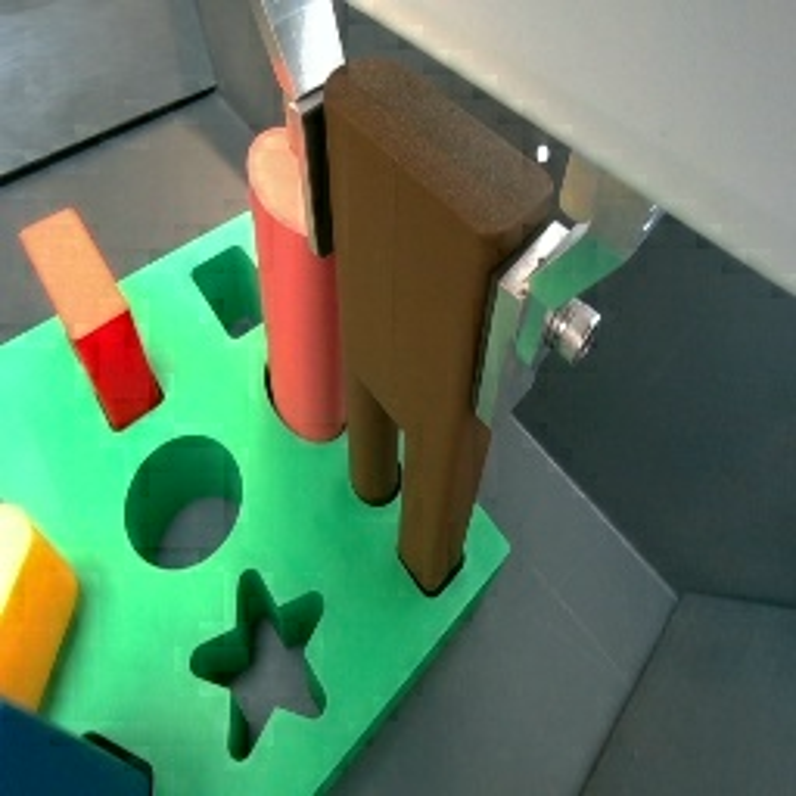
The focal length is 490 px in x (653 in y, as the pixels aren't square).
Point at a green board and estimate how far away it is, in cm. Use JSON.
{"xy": [147, 642], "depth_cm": 19.4}
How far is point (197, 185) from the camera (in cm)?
40.0
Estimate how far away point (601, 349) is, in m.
0.27
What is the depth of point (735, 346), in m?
0.23
